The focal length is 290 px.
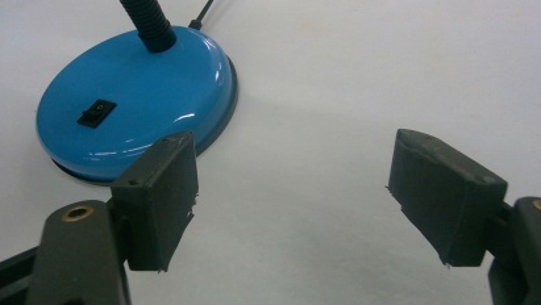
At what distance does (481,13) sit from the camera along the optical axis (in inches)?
9.24

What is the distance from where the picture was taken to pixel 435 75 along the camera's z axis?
0.20 metres

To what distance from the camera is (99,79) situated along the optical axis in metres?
0.20

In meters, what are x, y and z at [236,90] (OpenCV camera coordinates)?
(-0.025, -0.045, 0.205)

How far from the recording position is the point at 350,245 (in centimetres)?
14.2

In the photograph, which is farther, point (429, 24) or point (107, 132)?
point (429, 24)

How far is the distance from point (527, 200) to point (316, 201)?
0.320 feet

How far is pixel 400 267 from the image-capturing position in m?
0.13

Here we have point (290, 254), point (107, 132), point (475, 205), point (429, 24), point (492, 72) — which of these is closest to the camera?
point (475, 205)

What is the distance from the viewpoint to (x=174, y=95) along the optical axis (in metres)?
0.18

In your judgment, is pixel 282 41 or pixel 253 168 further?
pixel 282 41

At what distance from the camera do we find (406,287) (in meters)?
0.13

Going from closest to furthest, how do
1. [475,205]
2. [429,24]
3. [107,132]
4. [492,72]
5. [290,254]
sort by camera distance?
[475,205], [290,254], [107,132], [492,72], [429,24]

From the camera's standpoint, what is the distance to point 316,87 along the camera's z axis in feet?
0.68

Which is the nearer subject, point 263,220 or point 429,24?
point 263,220

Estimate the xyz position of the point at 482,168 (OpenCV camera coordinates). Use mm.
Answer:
(56, 4, 74)

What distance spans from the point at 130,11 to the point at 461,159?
20.6cm

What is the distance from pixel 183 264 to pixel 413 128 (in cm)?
15.6

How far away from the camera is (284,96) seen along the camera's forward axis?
8.08 inches

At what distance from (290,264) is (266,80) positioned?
13.4 cm

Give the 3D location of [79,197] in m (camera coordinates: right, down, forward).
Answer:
(-0.118, 0.028, 0.176)

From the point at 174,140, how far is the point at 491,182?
0.09 m
